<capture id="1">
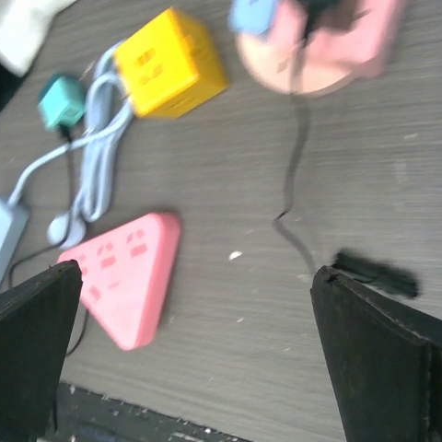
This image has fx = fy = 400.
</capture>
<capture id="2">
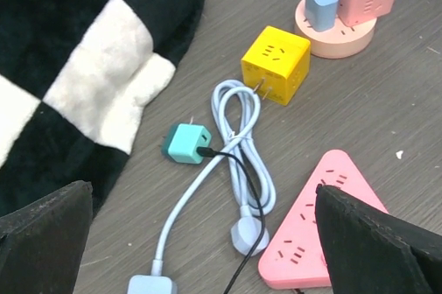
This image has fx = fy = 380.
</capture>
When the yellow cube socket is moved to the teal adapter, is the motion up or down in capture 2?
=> down
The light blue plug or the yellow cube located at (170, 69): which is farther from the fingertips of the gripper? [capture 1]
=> light blue plug
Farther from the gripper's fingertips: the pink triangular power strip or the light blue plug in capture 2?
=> light blue plug
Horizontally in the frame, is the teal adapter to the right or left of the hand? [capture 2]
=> left
